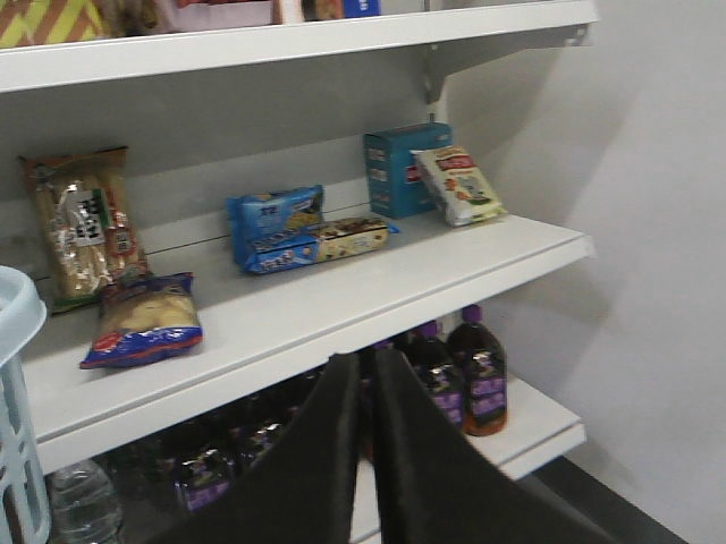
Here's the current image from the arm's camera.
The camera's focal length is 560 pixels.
Tell me the horizontal and vertical moves to align the end effector with the basket. I need it in centimeters.
18.0cm left and 14.8cm down, roughly.

i need the depth for the basket
I need it in centimeters.
Close to 29.2cm.

